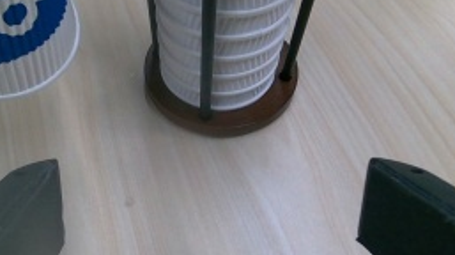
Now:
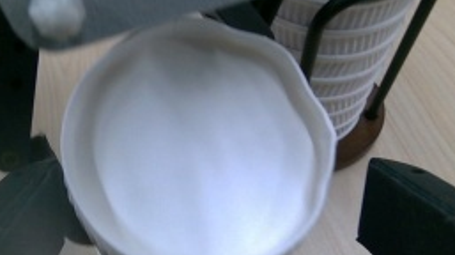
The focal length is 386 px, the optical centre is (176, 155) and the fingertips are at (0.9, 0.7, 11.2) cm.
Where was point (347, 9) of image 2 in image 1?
out of view
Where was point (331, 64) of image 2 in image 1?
[233, 20]
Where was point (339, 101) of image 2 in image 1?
[248, 60]
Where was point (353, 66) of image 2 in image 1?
[256, 22]
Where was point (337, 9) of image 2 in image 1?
out of view
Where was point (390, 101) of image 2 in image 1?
[301, 61]
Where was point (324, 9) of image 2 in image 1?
out of view
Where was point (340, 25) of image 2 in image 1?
out of view
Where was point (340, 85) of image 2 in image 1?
[247, 43]
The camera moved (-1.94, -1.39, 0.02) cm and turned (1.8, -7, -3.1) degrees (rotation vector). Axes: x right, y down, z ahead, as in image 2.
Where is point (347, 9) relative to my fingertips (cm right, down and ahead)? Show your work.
In image 1: out of view, so can't triangulate
Estimated depth ≈ 15.5 cm
Right of the camera = (x - centre x) · depth / focal length = (347 - 176) · 15.5 / 386 = 6.9 cm
Down from the camera = (y - centre y) · depth / focal length = (9 - 155) · 15.5 / 386 = -5.9 cm
Offset = (right, down, depth) - fingertips = (6.9, -5.9, 15.5) - (0.9, 0.7, 11.2) = (6.0, -6.6, 4.3) cm
Would closing now pinch that exact spot? no
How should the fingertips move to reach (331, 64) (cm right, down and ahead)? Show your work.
In image 1: (233, 20)
Lens distortion: small
Corrected for the turn = (233, 20) rotated by (-1.8, 7, 3.1) degrees = (289, 35)
Parallax in x = 289 - 331 = -42 px
Pixels from centre = 289 - 176 = 113 px
Depth = (focal length · move right - pixels from centre · move ahead) / parallax = (386 · (-1.94) - 113 · 0.02) / (-42) = (-748.84 - 2.26) / (-42) = -751.1 / (-42) = 17.9 cm
Right of the camera = (x - centre x) · depth / focal length = (331 - 176) · 17.9 / 386 = 7.2 cm
Down from the camera = (y - centre y) · depth / focal length = (64 - 155) · 17.9 / 386 = -4.2 cm
Offset = (right, down, depth) - fingertips = (7.2, -4.2, 17.9) - (0.9, 0.7, 11.2) = (6.3, -4.9, 6.7) cm
Would closing now pinch that exact spot? no
